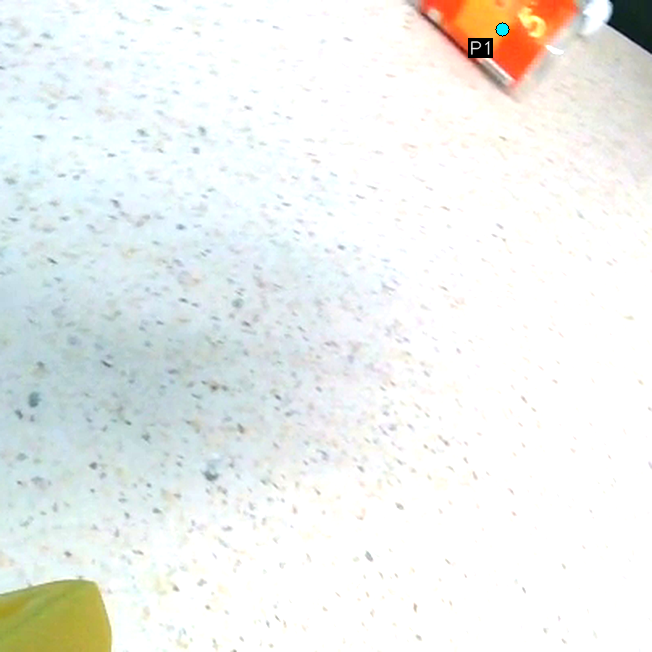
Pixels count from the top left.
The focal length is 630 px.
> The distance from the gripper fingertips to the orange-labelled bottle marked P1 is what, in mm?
About 362 mm.
